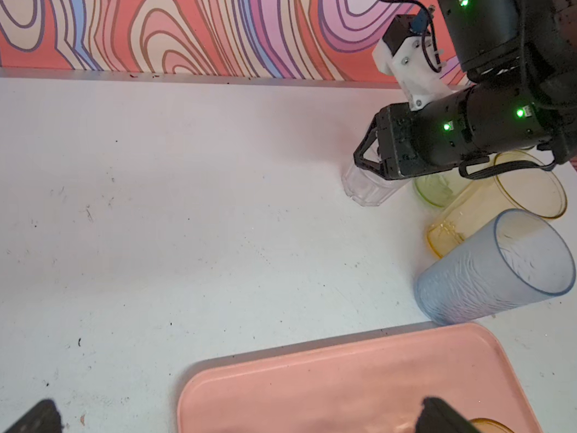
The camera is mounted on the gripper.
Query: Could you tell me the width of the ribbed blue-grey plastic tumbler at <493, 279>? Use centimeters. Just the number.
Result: 7.8
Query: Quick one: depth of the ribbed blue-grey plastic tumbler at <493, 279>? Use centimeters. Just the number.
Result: 34.9
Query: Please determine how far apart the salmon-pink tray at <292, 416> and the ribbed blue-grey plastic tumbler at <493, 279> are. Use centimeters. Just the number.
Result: 22.7
